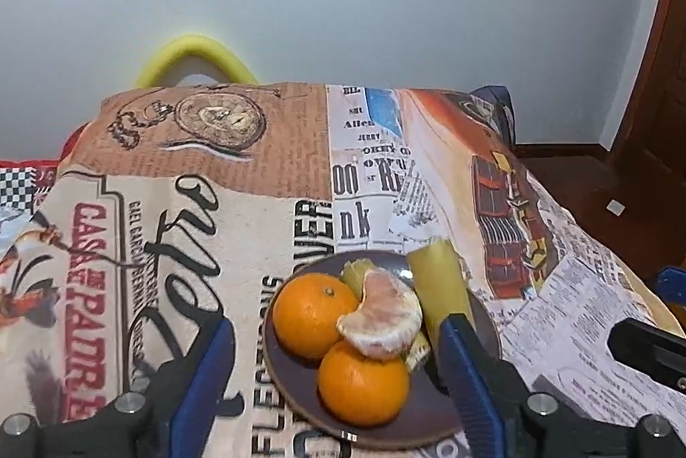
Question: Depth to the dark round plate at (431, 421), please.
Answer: Approximately 26.6 centimetres

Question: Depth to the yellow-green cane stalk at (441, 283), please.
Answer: Approximately 28.7 centimetres

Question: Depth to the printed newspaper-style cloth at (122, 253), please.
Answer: Approximately 36.7 centimetres

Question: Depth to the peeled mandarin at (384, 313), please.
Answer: Approximately 27.3 centimetres

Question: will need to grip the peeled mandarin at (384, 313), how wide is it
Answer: Approximately 4.5 centimetres

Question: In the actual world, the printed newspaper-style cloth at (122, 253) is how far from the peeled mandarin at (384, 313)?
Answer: Approximately 26.1 centimetres

